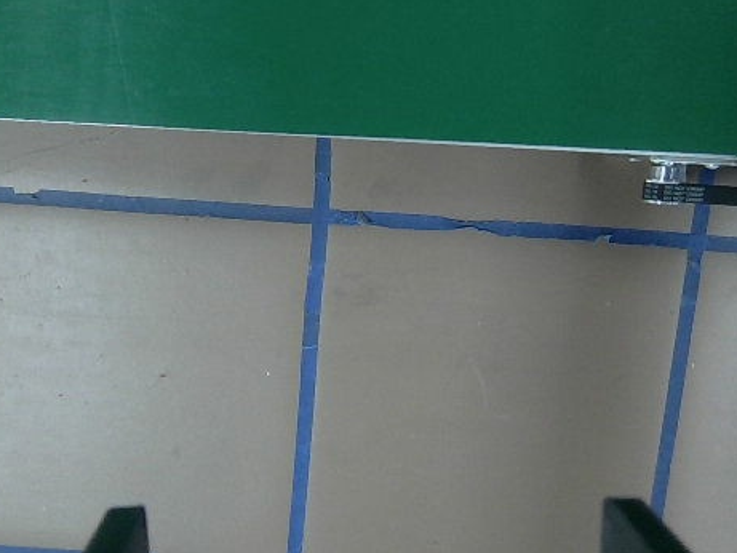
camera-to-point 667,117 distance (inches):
15.5
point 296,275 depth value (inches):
18.4
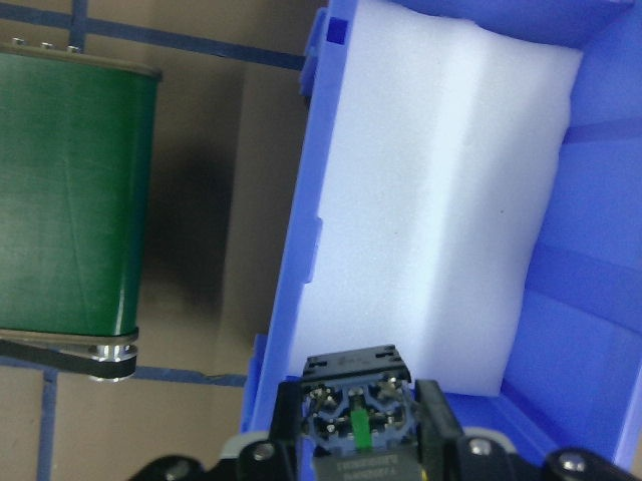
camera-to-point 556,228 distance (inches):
12.6
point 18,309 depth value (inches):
10.2
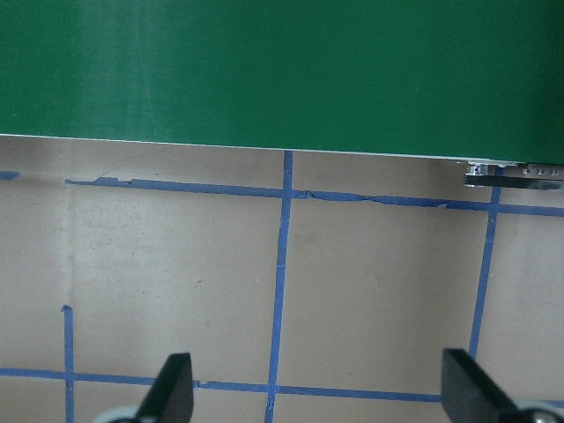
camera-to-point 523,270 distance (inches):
18.9
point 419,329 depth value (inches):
19.2
